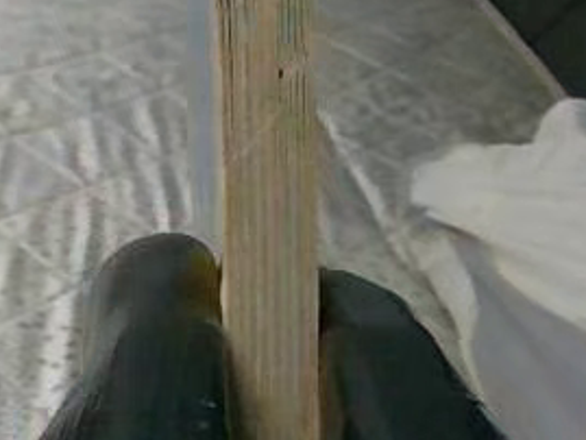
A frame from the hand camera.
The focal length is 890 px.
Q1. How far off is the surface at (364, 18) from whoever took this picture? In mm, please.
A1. 1166 mm

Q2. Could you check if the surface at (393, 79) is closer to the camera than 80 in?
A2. yes

